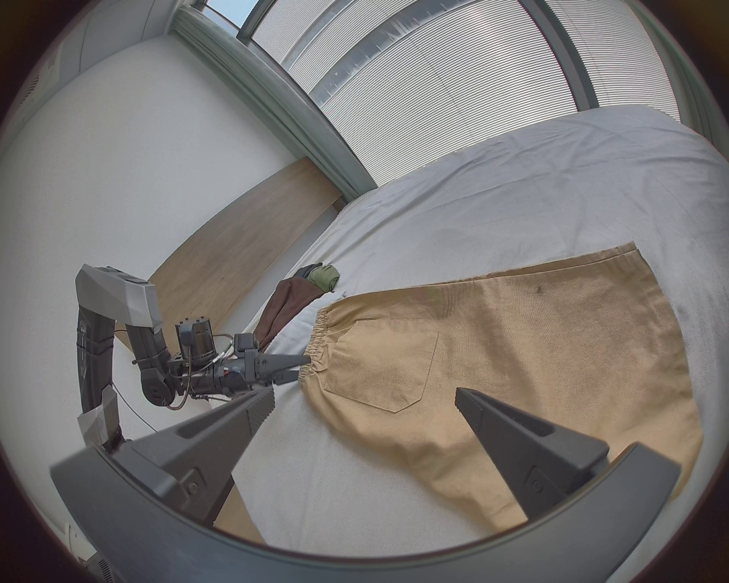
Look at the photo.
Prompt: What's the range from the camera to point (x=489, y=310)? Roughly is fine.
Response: Roughly 197 mm

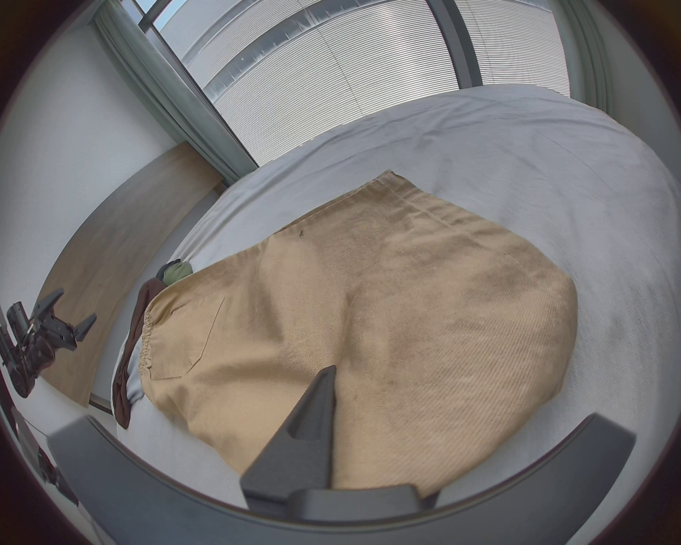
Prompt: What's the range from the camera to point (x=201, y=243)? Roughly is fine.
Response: Roughly 502 mm

